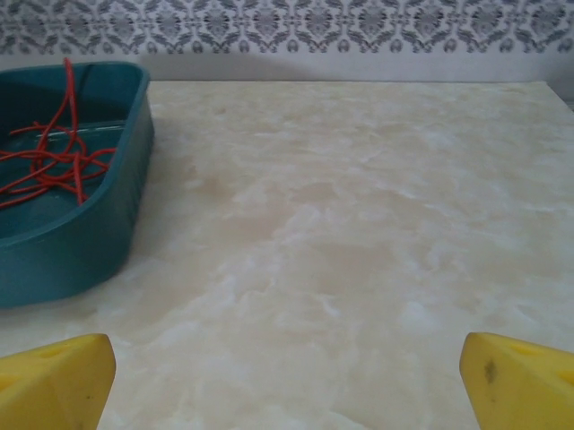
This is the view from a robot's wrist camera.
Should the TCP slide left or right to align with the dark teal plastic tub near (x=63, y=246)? Easy: left.
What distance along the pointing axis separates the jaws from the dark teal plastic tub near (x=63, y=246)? Looks like 8.9 centimeters.
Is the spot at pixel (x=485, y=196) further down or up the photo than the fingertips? The spot at pixel (x=485, y=196) is further up in the photo.
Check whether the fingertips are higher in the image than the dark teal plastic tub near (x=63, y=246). No.
